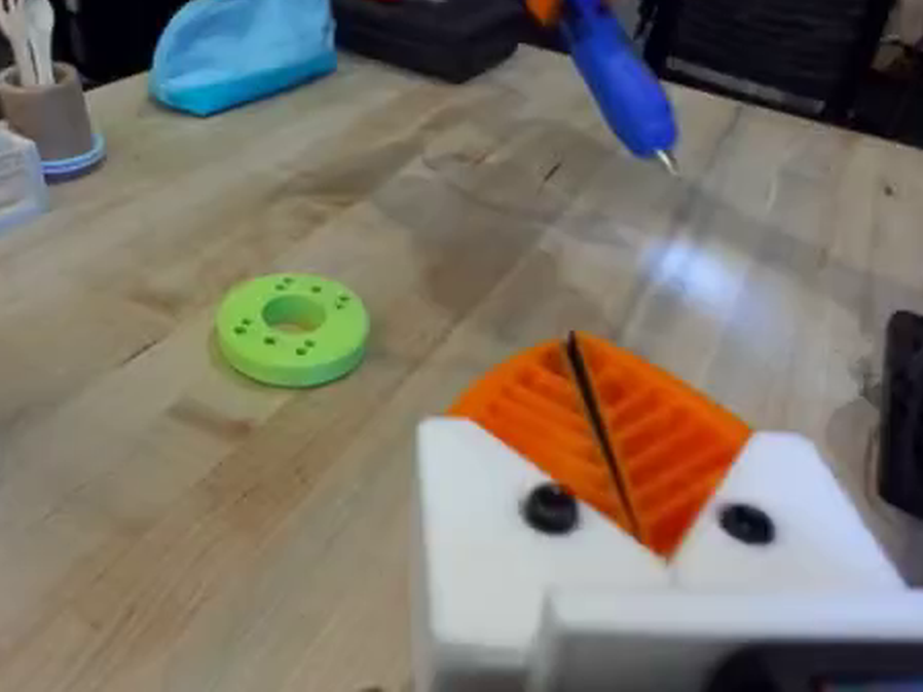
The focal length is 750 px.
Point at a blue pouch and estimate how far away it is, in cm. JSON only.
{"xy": [247, 44], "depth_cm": 70.7}
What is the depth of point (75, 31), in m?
2.410
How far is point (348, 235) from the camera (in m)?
0.551
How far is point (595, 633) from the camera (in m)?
0.083
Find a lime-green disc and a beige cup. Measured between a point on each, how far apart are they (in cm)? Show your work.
Lime-green disc: pixel (292, 319), depth ≈ 45.4 cm
Beige cup: pixel (46, 109), depth ≈ 54.1 cm
Difference in the image plane ≈ 24.3 cm
Depth difference = 54.1 − 45.4 = 8.7 cm
Straight-line distance = √(difference in the image plane² + depth difference²) = √(24.3² + 8.7²) = 25.8 cm
